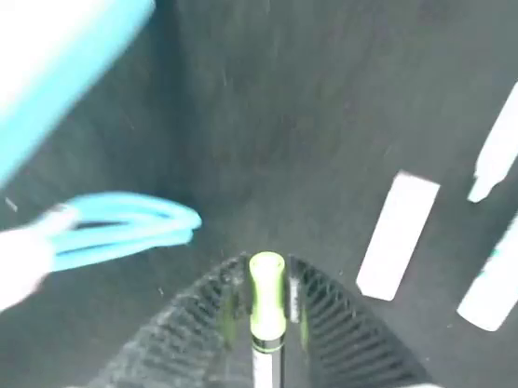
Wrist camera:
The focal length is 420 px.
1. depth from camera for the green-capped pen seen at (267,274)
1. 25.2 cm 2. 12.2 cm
2
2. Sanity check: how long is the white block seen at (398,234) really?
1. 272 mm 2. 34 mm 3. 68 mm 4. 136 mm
3
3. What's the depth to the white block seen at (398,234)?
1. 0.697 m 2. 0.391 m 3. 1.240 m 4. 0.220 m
4
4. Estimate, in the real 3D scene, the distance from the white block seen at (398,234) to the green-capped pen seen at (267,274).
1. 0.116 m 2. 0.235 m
1
